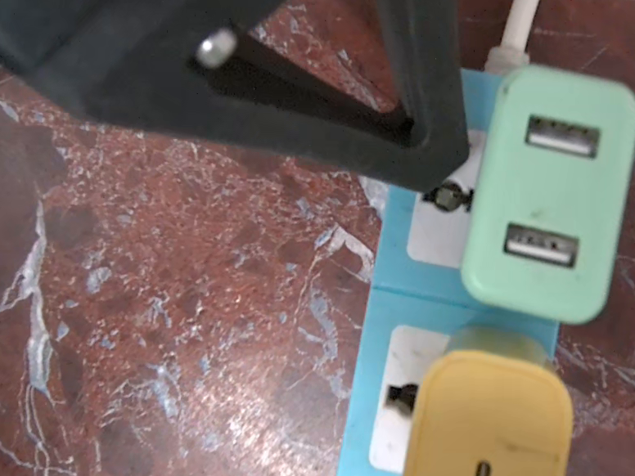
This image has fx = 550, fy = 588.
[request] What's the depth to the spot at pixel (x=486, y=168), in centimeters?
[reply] Roughly 9.1 centimeters.
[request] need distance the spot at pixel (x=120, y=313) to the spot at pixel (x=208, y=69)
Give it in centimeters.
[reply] approx 12.1 centimeters
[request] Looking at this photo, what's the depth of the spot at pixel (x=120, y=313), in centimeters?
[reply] About 19.5 centimeters from the camera.
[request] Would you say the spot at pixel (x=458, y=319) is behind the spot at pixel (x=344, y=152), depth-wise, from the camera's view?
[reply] Yep
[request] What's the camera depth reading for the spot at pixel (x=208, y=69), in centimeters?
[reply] Depth: 9.1 centimeters.
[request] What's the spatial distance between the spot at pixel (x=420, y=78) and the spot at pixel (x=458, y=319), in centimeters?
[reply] My estimate is 5.9 centimeters.
